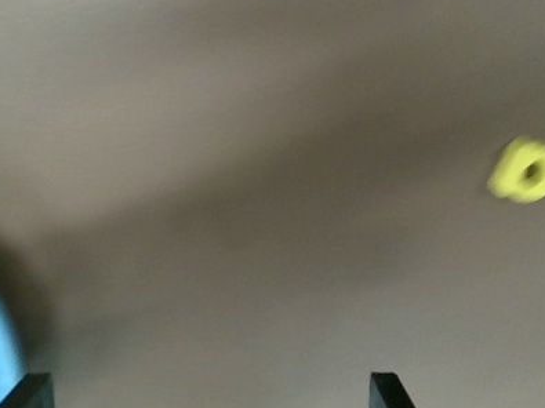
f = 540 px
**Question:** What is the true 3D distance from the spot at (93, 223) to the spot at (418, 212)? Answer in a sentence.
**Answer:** The spot at (418, 212) lies at a distance from the spot at (93, 223) of about 14.7 centimeters.

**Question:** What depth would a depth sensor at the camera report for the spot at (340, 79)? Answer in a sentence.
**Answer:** Relative to the camera, the spot at (340, 79) sits at a depth of 21.5 centimeters.

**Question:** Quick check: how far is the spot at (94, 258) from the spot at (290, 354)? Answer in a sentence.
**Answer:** A string stretched from the spot at (94, 258) to the spot at (290, 354) would measure 11.1 centimeters.

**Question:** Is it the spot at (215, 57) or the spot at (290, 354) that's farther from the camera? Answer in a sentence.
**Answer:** Given the spot at (215, 57) and the spot at (290, 354), the farther one from the lens is the spot at (290, 354).

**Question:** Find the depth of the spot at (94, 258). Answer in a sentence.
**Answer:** The range from the camera to the spot at (94, 258) is 24.6 centimeters.

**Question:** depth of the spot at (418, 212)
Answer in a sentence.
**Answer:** The distance from the camera to the spot at (418, 212) is 24.6 centimeters.

